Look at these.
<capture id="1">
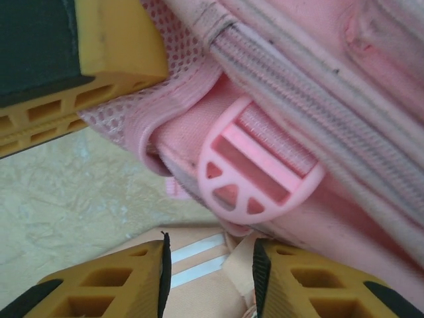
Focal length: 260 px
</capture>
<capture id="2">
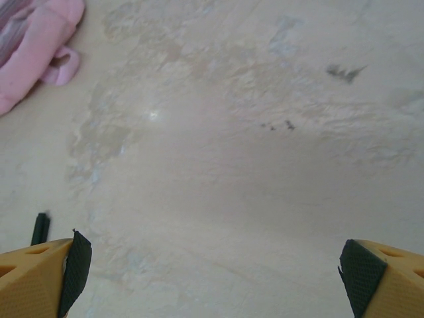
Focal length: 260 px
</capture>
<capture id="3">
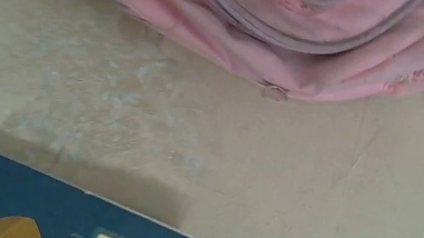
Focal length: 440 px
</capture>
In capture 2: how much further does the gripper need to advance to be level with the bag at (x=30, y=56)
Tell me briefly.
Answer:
Approx. 30.3 cm.
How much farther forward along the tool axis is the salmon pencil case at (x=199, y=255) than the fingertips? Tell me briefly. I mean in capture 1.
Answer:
6.6 cm ahead.
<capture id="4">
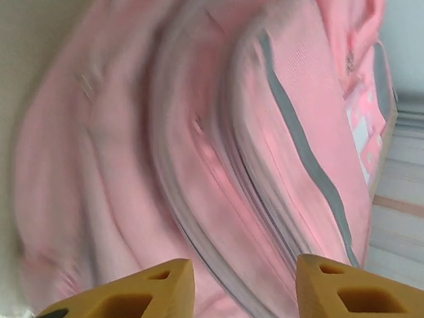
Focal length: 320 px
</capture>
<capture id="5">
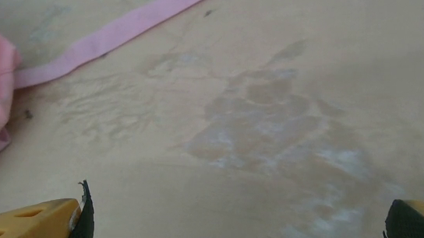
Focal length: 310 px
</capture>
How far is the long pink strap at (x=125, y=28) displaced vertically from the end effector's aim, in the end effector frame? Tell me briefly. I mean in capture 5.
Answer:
A correction of 1.0 cm up.
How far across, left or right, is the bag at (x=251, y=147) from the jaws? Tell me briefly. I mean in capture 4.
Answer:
For the bag at (x=251, y=147): 0.4 cm to the right.
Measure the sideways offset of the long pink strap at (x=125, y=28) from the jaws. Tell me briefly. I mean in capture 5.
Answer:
My estimate is 9.8 cm to the left.
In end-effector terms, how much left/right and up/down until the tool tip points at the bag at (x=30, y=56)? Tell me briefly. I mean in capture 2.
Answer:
Slide 24.8 cm to the left and 3.7 cm up.
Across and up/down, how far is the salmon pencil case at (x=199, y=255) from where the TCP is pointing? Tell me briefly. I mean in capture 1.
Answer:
Jog 1.0 cm to the left and 7.3 cm down.
